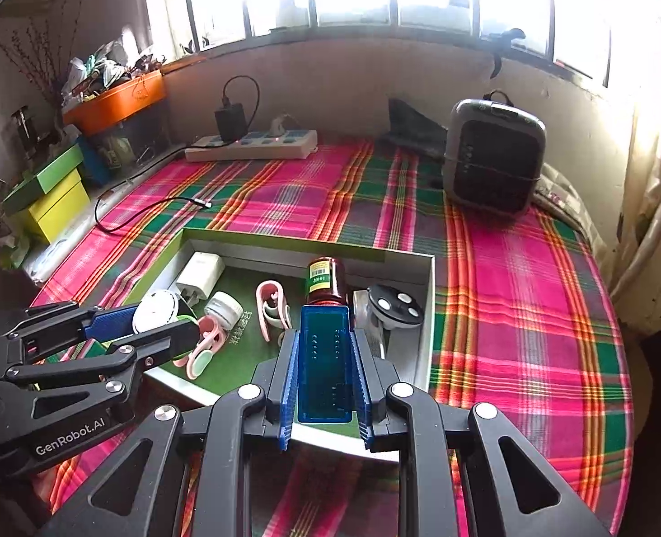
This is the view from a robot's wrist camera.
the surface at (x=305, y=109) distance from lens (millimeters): 462
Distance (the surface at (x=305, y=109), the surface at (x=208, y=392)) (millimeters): 487
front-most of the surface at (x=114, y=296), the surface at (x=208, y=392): surface at (x=208, y=392)
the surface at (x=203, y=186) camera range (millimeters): 389
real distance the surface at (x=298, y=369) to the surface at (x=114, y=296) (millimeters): 263
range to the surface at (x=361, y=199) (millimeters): 320
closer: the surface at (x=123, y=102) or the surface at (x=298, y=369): surface at (x=298, y=369)
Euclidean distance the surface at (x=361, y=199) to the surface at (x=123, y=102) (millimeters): 528
